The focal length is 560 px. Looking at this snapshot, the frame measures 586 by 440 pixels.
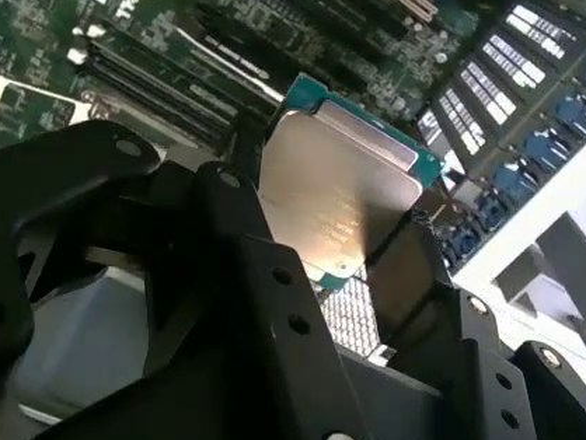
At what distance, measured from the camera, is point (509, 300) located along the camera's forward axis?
0.430 m

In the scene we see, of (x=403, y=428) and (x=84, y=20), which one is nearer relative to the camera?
(x=403, y=428)

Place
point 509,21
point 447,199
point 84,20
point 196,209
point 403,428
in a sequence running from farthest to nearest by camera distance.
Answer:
point 84,20 → point 509,21 → point 447,199 → point 196,209 → point 403,428

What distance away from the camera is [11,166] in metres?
0.086

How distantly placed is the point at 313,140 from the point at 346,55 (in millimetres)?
230

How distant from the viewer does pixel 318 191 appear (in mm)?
148

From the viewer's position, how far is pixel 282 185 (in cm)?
14.7

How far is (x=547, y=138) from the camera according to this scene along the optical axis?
251mm

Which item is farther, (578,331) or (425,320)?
(578,331)

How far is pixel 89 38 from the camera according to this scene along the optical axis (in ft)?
1.110

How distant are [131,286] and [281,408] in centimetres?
40.4

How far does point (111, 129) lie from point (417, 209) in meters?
0.083

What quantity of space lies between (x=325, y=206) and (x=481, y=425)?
3.19 inches

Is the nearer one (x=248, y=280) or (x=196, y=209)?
(x=248, y=280)

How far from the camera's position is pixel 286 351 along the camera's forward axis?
7.3cm

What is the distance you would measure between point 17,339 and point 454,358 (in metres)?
0.071

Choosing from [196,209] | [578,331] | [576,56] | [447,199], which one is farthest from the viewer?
[578,331]

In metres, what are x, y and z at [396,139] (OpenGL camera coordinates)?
(0.026, 0.020, -0.138)

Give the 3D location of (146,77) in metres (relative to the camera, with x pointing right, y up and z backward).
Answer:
(-0.095, 0.093, -0.361)

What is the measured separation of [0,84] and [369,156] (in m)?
0.282

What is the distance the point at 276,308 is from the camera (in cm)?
7.9

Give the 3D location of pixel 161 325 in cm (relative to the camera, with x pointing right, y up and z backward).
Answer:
(-2.3, -1.9, -9.9)

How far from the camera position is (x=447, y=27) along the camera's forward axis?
34.1 cm
